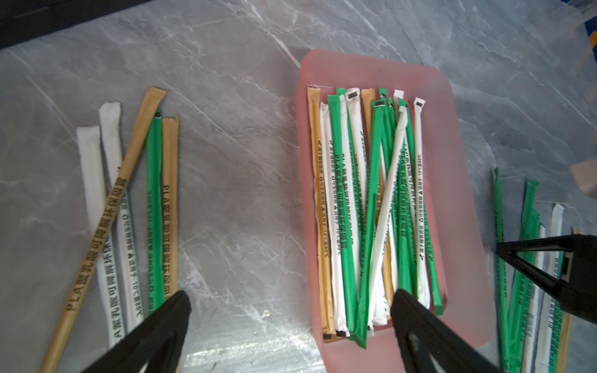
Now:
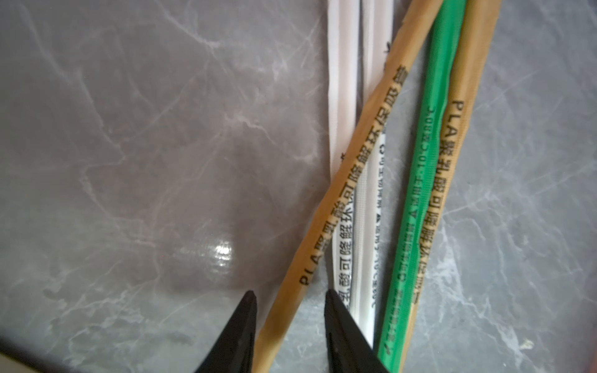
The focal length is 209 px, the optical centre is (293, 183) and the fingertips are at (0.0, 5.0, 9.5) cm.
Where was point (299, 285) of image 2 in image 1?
[66, 311]
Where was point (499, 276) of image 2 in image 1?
[230, 272]
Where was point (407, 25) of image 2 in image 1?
[125, 158]
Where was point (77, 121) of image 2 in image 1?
out of view
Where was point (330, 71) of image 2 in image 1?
[85, 184]
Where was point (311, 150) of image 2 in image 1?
[85, 226]
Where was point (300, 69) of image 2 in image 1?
[73, 185]
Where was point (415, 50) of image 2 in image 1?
[129, 168]
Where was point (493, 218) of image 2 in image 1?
[214, 239]
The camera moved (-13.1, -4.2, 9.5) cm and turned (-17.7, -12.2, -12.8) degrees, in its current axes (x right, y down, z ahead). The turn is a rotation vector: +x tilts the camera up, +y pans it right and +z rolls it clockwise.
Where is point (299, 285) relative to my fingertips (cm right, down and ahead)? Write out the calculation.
In image 1: (66, 311)
Lens distortion: small
With the camera's turn undone = (66, 311) rotated by (17.7, 12.2, 12.8) degrees = (149, 187)
Parallax in x = 149 - 299 = -150 px
Pixels from centre = 149 - 293 = -144 px
Depth = (focal length * move right - pixels from centre * move ahead) / parallax = (209 * (-13.1) - (-144) * 9.5) / (-150) = (-2737.9 - (-1368)) / (-150) = -1369.9 / (-150) = 9.1 cm
Right of the camera: about 0.3 cm
Down from the camera: about 4.2 cm
Offset = (right, down, depth) - fingertips = (0.3, 4.2, 9.1) - (0.0, 5.0, 9.5) = (0.3, -0.8, -0.4) cm
Between the fingers? yes
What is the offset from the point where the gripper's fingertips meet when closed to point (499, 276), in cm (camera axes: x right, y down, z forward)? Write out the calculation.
In image 1: (230, 272)
Lens distortion: small
With the camera's turn undone = (230, 272) rotated by (17.7, 12.2, 12.8) degrees = (270, 191)
Parallax in x = 270 - 499 = -229 px
Pixels from centre = 270 - 293 = -23 px
Depth = (focal length * move right - pixels from centre * move ahead) / parallax = (209 * (-13.1) - (-23) * 9.5) / (-229) = (-2737.9 - (-218.5)) / (-229) = -2519.4 / (-229) = 11.0 cm
Right of the camera: about 10.9 cm
Down from the camera: about 4.6 cm
Offset = (right, down, depth) - fingertips = (10.9, 4.6, 11.0) - (0.0, 5.0, 9.5) = (10.9, -0.4, 1.5) cm
Between the fingers? no
